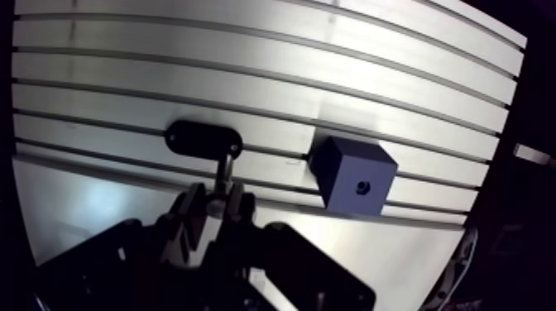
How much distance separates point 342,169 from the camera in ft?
1.19

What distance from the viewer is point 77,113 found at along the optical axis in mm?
388

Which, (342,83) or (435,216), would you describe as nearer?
(342,83)

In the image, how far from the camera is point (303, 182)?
445 mm

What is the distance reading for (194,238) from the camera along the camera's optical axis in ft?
0.48

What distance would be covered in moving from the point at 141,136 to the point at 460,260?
58.3 cm

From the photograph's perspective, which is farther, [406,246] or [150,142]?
[406,246]

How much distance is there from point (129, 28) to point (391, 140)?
38.9 centimetres

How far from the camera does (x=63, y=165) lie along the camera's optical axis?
414mm

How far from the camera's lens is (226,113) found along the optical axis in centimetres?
40.2

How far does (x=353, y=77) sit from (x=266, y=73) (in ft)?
0.37

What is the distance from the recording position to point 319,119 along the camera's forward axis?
0.41 meters

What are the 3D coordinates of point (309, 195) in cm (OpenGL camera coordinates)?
(4.9, -4.5, -45.6)

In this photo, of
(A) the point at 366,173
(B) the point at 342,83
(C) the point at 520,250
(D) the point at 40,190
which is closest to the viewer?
(A) the point at 366,173

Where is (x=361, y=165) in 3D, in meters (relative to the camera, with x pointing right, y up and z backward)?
(0.102, -0.002, -0.362)

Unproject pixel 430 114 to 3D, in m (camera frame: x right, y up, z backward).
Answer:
(0.229, 0.073, -0.422)

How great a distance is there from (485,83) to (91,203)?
63.5cm

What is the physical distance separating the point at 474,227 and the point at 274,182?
38.4 centimetres

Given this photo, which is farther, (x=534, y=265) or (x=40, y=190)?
(x=534, y=265)

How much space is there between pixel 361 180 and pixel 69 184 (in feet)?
1.39

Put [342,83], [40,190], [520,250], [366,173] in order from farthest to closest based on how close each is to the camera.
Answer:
[520,250]
[40,190]
[342,83]
[366,173]

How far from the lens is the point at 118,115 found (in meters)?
0.39

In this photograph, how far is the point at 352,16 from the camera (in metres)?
0.36
